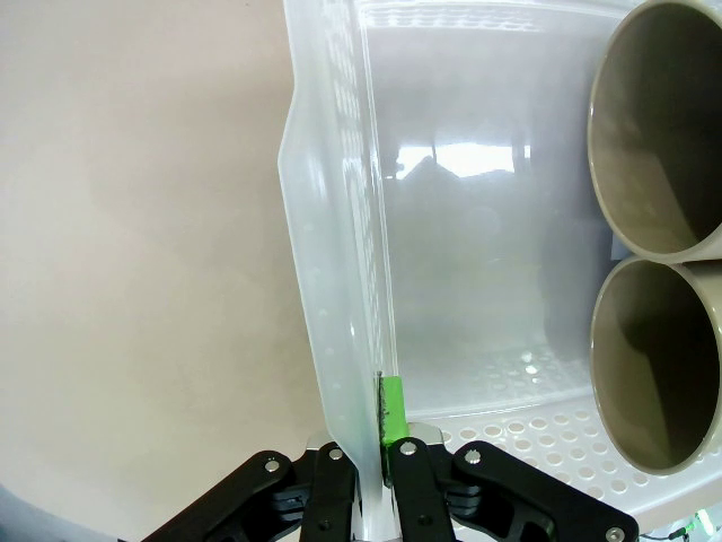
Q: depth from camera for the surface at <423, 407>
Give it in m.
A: Roughly 0.191 m.
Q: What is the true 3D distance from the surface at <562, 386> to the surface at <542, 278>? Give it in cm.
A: About 6.4 cm, straight-line.
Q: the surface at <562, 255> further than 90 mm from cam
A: Yep.
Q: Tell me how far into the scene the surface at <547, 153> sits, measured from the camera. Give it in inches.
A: Approximately 5.8 in.
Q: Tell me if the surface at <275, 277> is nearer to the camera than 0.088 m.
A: Nope.
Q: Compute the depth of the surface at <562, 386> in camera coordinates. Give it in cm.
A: Depth: 18.6 cm.
